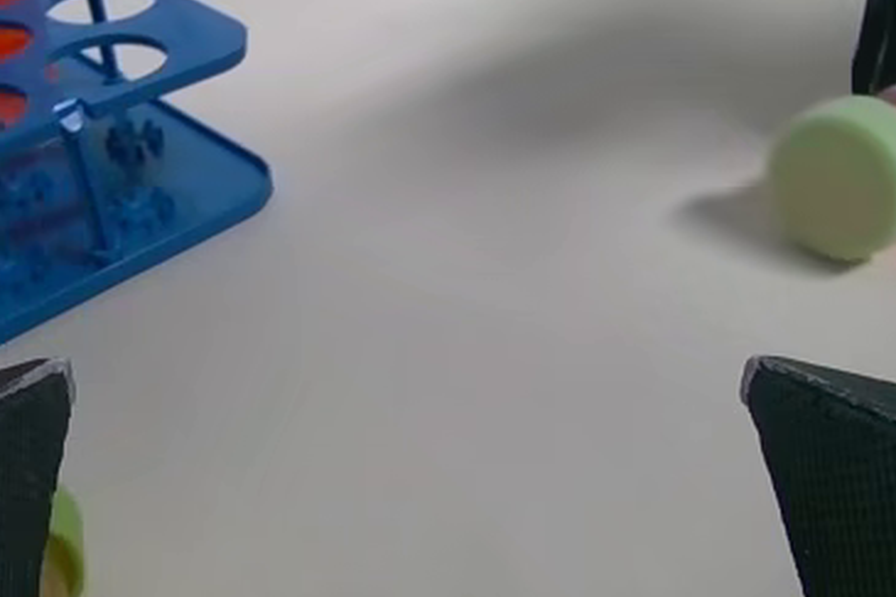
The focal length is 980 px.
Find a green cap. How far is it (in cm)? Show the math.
Pixel: (855, 168)
Edge pixels: (814, 108), (891, 242)
Span in the image = √((891 - 814)² + (242 - 108)²) = 155 px
Real span ≈ 3.2 cm
Distance = focal length × real span / span in the image = 980 × 3.2 / 155 = 20.2 cm
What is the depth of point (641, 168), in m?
0.247
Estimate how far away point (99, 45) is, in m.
0.232
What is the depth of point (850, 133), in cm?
19.8
